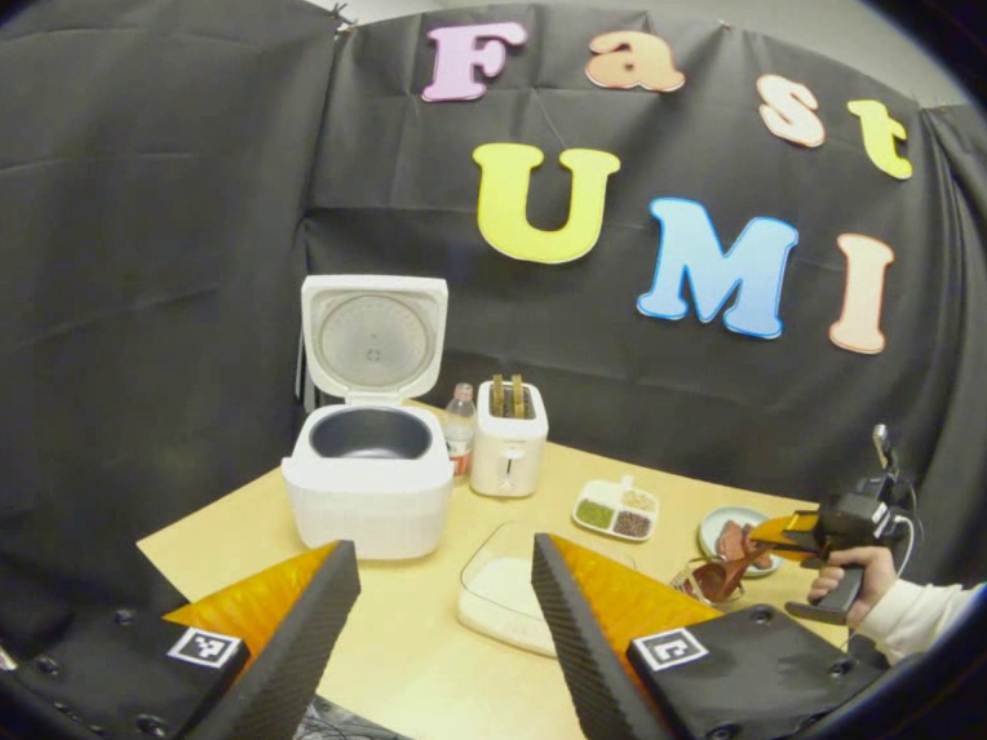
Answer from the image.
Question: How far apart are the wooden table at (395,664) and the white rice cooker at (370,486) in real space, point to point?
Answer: approx 29.6 cm

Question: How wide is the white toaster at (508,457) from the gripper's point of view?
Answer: Somewhere near 13.7 cm.

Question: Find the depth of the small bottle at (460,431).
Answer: It's 79.4 cm away.

